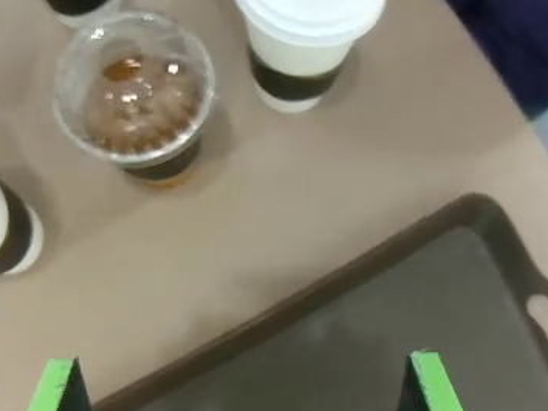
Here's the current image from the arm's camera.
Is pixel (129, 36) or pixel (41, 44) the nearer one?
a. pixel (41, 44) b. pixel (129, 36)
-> b
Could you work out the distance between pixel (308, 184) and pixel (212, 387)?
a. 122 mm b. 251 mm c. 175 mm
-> c
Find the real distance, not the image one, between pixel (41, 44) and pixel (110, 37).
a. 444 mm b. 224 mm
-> b
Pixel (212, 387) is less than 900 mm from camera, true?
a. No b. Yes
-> b
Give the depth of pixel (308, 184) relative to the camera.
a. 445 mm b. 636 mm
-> a
